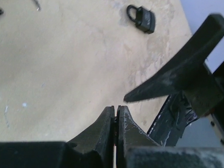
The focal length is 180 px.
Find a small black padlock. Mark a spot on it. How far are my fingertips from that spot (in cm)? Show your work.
Where the fingertips would meet: at (117, 109), depth ≈ 14.8 cm
Small black padlock: at (142, 18), depth ≈ 42.8 cm
Ahead = object depth - fingertip depth = 42.8 - 14.8 = 28.0 cm
Right of the fingertips ≈ 4.5 cm
Down from the fingertips ≈ -17.0 cm
Straight-line distance = √(ahead² + right² + down²) = √(28.0² + 4.5² + (-17.0)²) = 33.1 cm
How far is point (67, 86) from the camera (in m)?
0.292
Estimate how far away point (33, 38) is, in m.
0.261
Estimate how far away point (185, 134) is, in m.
0.565
